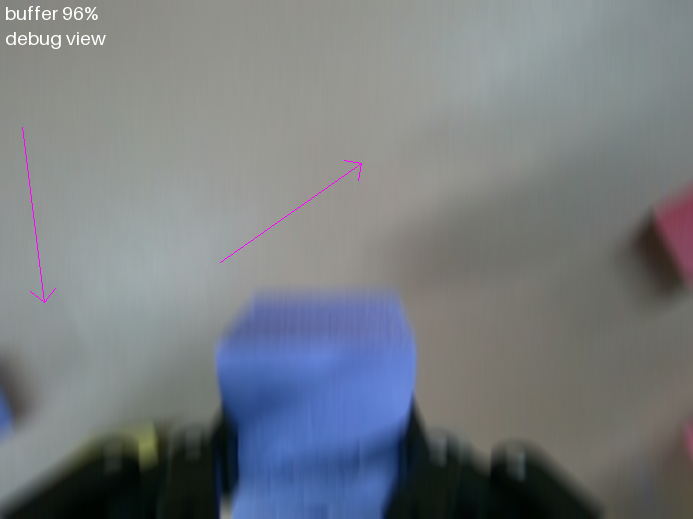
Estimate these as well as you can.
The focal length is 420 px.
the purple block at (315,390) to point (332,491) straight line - 36 millimeters
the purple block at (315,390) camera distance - 124 millimeters
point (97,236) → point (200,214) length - 83 millimeters
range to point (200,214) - 317 millimeters
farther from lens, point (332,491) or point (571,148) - point (571,148)
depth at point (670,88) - 297 millimeters
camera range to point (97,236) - 320 millimeters
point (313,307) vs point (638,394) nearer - point (313,307)
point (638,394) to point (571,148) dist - 207 millimeters
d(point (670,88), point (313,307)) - 314 millimeters
